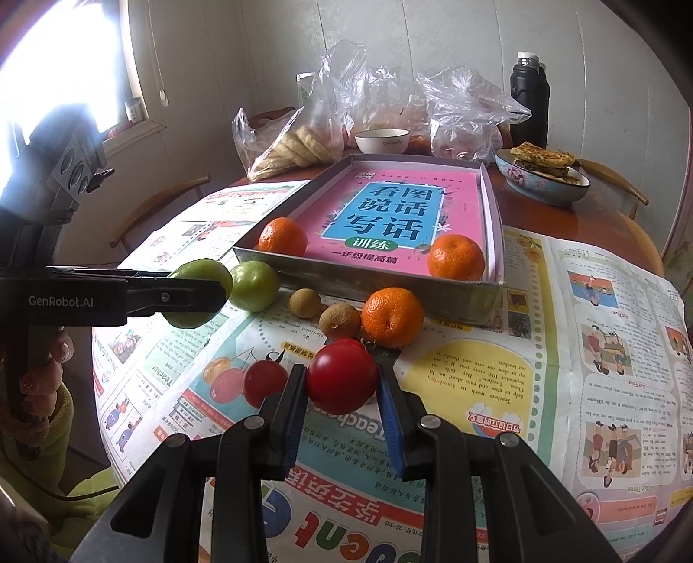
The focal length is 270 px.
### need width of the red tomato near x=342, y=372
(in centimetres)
Somewhere near 3.1 centimetres.

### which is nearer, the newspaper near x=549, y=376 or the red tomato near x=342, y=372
The red tomato, it seems.

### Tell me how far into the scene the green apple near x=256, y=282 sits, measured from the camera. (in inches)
About 7.6 inches.

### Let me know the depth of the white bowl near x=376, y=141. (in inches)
The camera is 17.3 inches from the white bowl near x=376, y=141.

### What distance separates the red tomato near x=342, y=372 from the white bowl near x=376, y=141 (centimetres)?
47.9 centimetres

